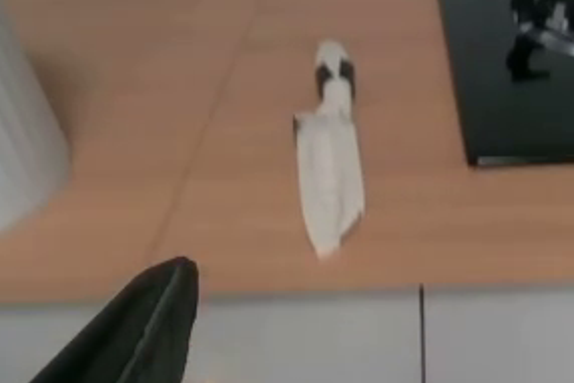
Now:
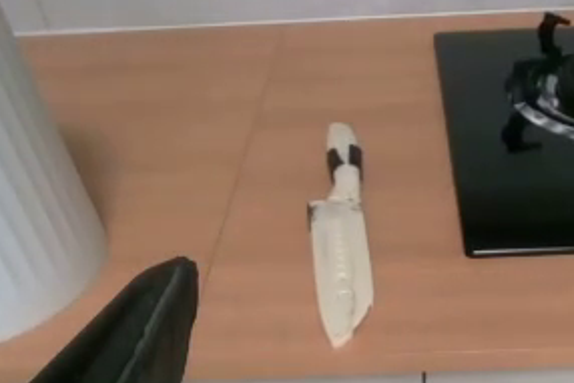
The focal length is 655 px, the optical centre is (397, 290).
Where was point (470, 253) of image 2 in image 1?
[474, 162]
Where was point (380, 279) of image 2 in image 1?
[372, 190]
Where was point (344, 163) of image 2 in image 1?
[334, 77]
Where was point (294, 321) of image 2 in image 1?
[274, 231]
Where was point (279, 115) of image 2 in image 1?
[267, 40]
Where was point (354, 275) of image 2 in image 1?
[343, 183]
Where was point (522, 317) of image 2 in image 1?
[532, 226]
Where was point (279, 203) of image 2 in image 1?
[263, 120]
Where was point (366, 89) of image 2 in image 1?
[360, 16]
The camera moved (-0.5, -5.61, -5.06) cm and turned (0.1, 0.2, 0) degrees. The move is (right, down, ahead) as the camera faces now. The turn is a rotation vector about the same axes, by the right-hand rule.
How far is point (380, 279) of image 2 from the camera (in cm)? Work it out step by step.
Match in image 1: (372, 190)
Lens distortion: small
Without the rotation = (372, 190) rotated by (-0.1, -0.2, 0) degrees = (370, 191)
Parallax in y = 191 - 279 = -88 px
Pixels from centre = 191 - 290 = -99 px
Depth = (focal length * move down - pixels from centre * move ahead) / parallax = (655 * (-5.61) - (-99) * (-5.06)) / (-88) = (-3674.55 - 500.94) / (-88) = -4175.49 / (-88) = 47.4 cm
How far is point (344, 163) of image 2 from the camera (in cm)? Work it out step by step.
Match in image 1: (334, 77)
Lens distortion: small
Without the rotation = (334, 77) rotated by (-0.1, -0.2, 0) degrees = (332, 78)
Parallax in y = 78 - 163 = -85 px
Pixels from centre = 78 - 290 = -212 px
Depth = (focal length * move down - pixels from centre * move ahead) / parallax = (655 * (-5.61) - (-212) * (-5.06)) / (-85) = (-3674.55 - 1072.72) / (-85) = -4747.27 / (-85) = 55.9 cm
